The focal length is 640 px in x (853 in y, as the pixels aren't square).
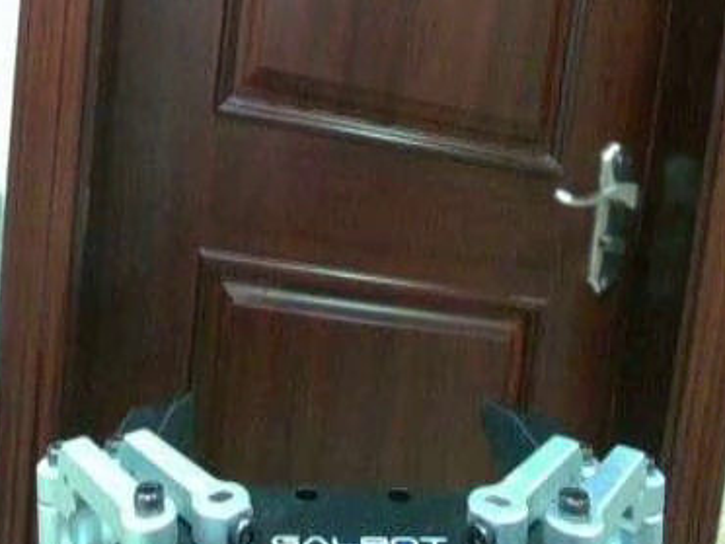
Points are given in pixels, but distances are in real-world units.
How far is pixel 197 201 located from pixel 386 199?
0.228m

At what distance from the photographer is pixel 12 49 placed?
1.964 ft

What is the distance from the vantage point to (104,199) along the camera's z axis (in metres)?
0.664

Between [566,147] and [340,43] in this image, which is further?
[566,147]

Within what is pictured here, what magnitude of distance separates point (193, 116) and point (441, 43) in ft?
0.999

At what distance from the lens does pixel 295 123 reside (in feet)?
2.404

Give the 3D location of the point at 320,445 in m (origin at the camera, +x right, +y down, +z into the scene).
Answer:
(-0.055, 0.162, 0.806)

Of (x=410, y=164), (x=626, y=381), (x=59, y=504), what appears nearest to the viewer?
(x=59, y=504)

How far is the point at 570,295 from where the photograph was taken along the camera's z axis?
0.867 metres

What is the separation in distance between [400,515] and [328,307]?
24.63 inches

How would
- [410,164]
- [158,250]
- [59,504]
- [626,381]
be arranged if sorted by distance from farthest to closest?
1. [626,381]
2. [410,164]
3. [158,250]
4. [59,504]

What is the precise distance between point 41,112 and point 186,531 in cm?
50.6

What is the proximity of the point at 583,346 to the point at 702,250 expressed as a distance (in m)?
0.176

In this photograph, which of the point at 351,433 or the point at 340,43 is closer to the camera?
the point at 340,43

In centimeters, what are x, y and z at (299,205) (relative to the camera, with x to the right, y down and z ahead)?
(-7.7, -6.0, 74.8)

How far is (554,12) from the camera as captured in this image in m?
0.798

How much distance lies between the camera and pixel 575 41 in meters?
0.810

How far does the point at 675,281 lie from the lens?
809 millimetres

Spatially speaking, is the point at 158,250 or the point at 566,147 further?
the point at 566,147

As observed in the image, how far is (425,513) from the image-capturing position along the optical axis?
0.159 m

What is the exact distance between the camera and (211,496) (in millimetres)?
149

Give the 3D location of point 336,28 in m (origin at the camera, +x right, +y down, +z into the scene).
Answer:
(-0.032, -0.215, 0.730)

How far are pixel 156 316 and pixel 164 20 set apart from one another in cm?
25.4
